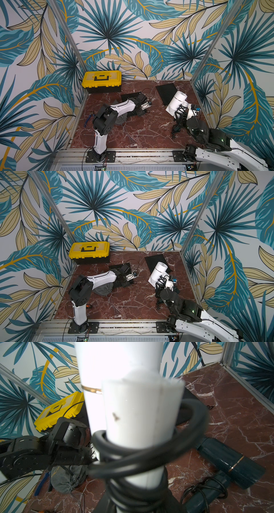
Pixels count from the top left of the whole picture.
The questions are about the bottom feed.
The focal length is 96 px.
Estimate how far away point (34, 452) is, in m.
0.213
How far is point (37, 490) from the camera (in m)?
0.528
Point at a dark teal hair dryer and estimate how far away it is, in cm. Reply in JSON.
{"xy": [231, 462], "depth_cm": 23.3}
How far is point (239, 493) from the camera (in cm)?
24.4
